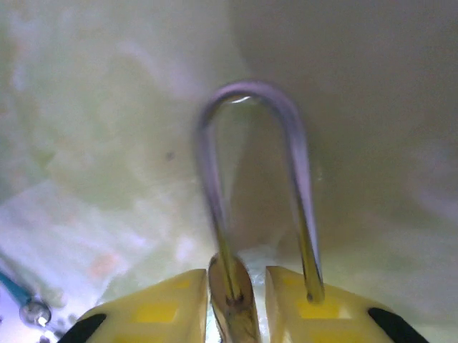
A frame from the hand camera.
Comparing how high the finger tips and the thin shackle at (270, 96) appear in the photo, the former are lower.
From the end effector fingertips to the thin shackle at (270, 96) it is 6 centimeters.
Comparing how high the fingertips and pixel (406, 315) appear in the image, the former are higher.
